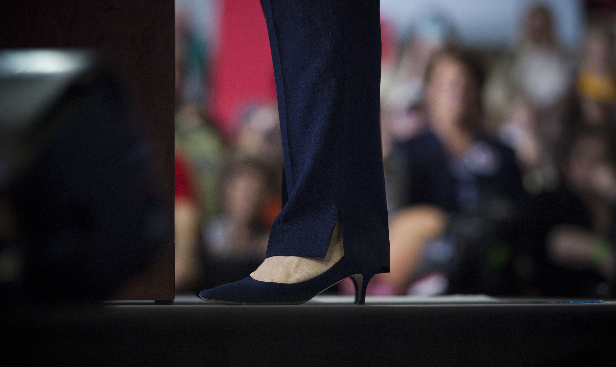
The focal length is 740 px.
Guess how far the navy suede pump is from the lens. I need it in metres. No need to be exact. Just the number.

0.9

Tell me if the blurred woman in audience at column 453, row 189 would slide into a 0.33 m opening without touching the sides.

No.

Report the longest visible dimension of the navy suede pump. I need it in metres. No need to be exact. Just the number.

0.2

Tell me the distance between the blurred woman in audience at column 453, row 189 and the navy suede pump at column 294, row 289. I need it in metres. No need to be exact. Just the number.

2.1

